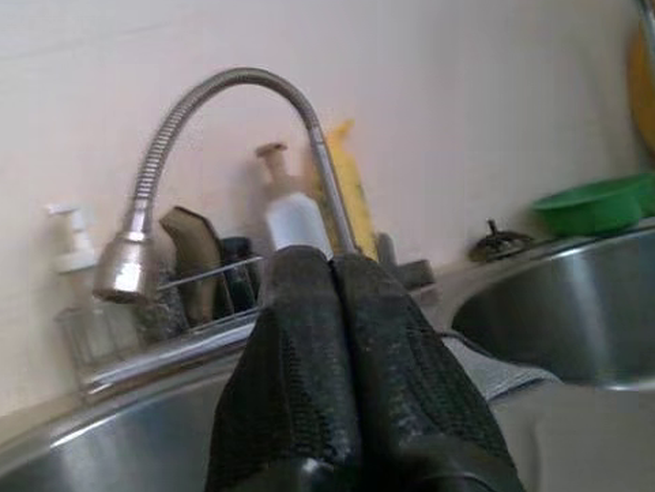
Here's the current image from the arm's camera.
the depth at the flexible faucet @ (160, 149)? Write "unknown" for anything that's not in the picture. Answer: 36.7 centimeters, roughly.
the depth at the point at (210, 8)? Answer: 58.8 centimeters, roughly.
